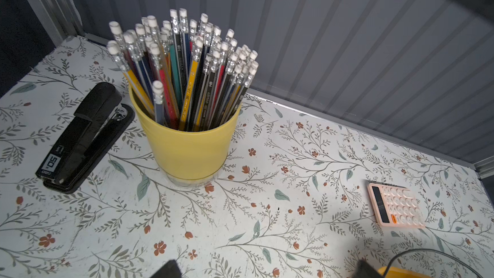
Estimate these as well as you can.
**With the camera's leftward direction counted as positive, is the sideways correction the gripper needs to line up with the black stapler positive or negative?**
positive

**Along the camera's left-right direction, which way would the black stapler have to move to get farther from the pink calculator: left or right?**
left

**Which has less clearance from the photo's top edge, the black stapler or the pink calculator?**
the black stapler

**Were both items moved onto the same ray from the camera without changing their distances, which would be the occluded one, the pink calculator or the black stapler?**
the pink calculator

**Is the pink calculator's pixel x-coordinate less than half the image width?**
no

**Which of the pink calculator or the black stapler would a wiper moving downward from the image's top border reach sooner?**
the black stapler

